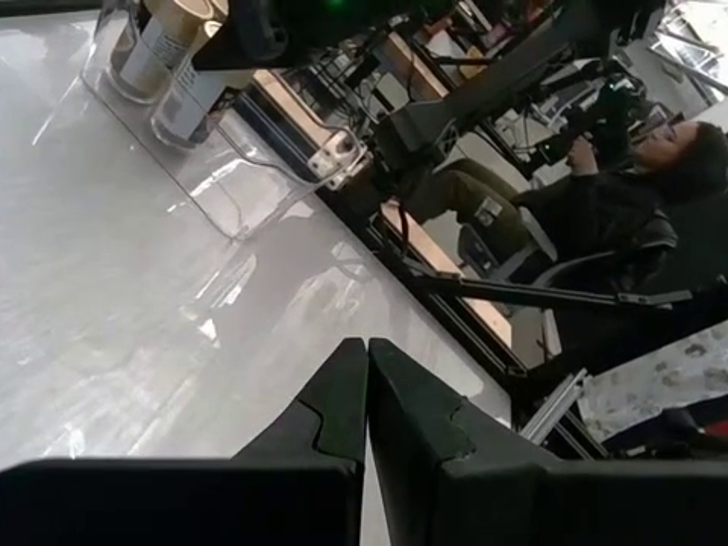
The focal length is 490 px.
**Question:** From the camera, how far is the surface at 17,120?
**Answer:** approx. 14.7 in

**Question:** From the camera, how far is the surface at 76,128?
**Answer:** approx. 16.3 in

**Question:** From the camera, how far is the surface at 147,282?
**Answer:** approx. 15.1 in

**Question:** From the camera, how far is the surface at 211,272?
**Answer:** approx. 17.4 in

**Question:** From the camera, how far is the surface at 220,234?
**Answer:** approx. 18.8 in

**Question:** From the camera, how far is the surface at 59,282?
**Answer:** approx. 13.0 in

